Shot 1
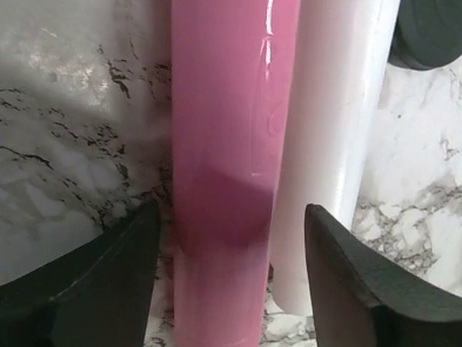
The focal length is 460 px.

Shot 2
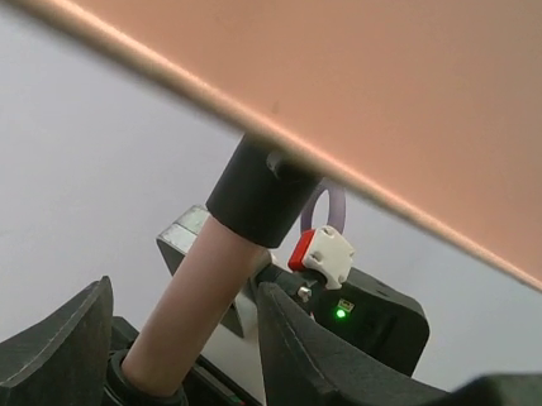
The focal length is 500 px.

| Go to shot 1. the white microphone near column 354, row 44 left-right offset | 3.9 cm to the right. |
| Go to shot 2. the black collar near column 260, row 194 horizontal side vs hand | Right. |
